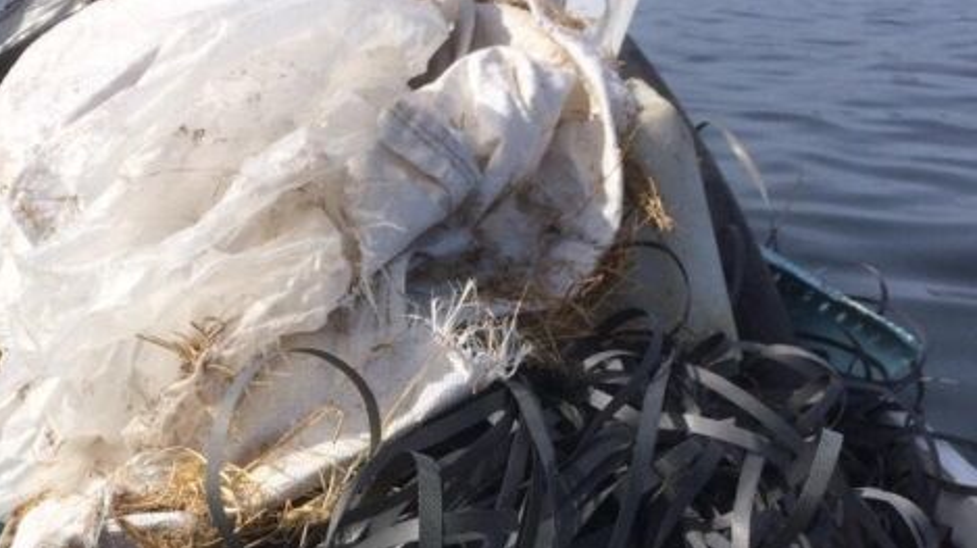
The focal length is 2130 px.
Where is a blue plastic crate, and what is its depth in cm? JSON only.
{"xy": [844, 326], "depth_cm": 219.8}
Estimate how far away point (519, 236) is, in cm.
172.7
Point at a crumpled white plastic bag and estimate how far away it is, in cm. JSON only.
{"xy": [246, 226], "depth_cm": 161.8}
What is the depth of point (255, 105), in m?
1.645
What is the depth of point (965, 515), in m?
1.897
